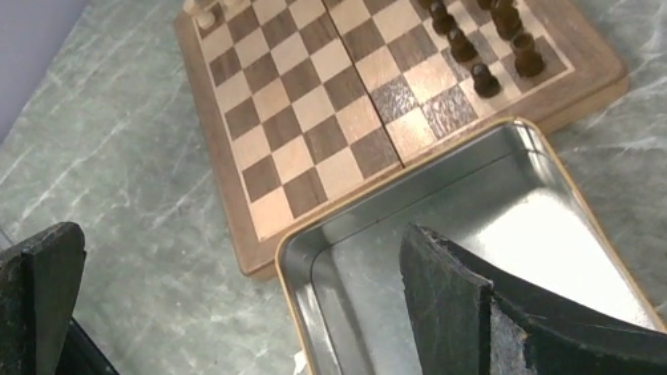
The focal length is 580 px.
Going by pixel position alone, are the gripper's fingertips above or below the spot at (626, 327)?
The gripper's fingertips appear above the spot at (626, 327) in the picture.
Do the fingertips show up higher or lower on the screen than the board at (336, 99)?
In the picture, the fingertips appear lower than the board at (336, 99).
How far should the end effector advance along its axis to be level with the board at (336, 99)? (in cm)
It's 24.1 centimeters.
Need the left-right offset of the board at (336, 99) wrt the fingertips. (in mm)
It comes to 61 millimeters right.
